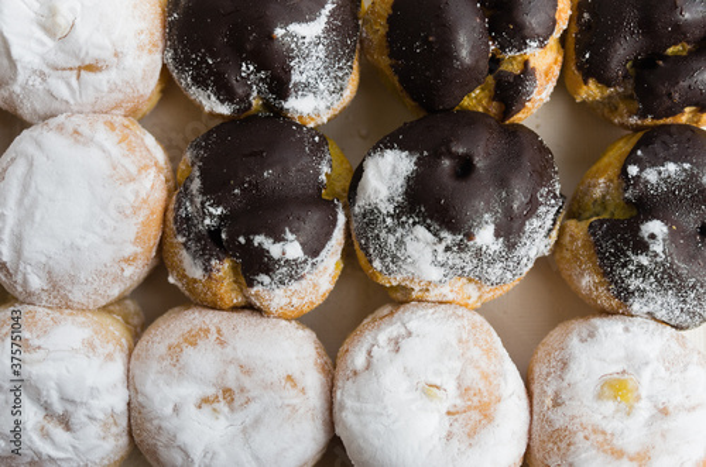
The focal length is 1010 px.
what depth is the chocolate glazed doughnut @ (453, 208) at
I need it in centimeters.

38.2

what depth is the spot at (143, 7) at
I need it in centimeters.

40.6

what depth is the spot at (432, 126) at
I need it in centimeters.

39.6

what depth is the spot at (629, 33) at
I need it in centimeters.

39.7

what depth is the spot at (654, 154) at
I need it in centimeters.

39.7

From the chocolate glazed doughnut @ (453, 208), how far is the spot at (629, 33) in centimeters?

10.0

